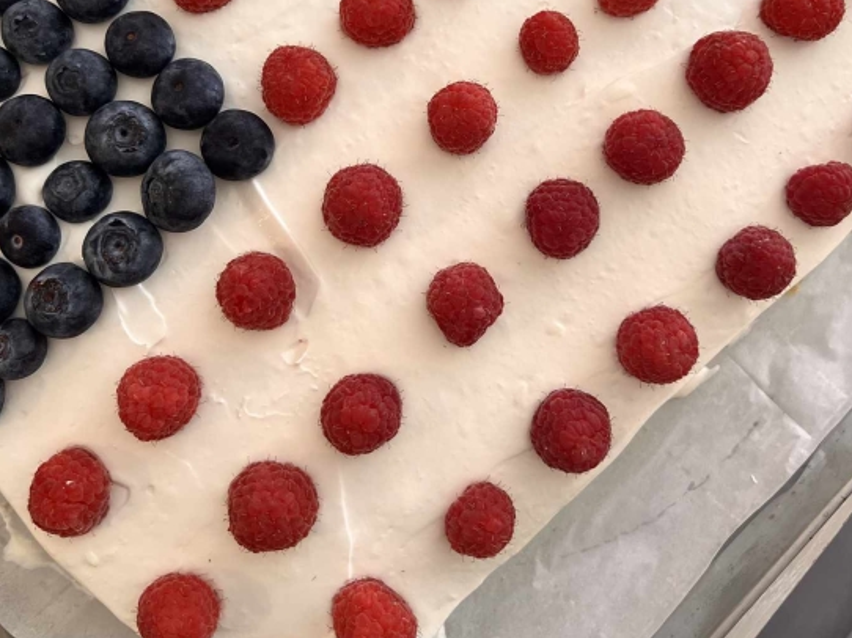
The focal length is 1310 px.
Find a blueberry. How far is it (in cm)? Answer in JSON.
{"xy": [124, 139], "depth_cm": 28.7}
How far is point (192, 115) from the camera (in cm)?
29.0
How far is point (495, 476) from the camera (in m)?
0.29
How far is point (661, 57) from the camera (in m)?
0.31
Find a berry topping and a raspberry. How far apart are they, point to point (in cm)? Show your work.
Berry topping: pixel (730, 69), depth ≈ 29.8 cm
Raspberry: pixel (271, 506), depth ≈ 27.8 cm
Difference in the image plane ≈ 13.9 cm
Depth difference = 29.8 - 27.8 = 2.0 cm
Straight-line distance = sqrt(difference in the image plane^2 + depth difference^2) = sqrt(13.9^2 + 2.0^2) = 14.0 cm
